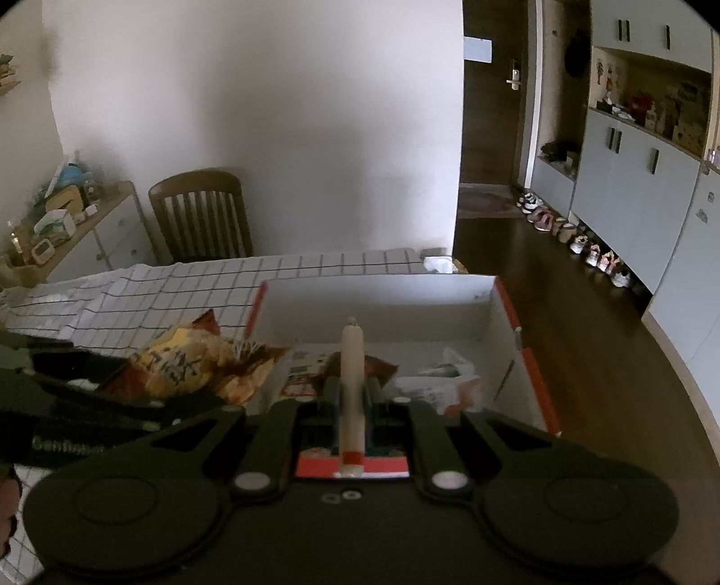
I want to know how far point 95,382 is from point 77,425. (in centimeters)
Just about 10.8 centimeters.
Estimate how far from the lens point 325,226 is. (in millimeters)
1295 millimeters, roughly.
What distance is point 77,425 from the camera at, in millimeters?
Around 74 millimeters.
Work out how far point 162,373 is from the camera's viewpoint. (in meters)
I'd estimate 0.147 meters.
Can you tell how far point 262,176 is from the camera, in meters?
Close to 1.142 meters.
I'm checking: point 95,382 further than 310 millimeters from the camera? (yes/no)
No
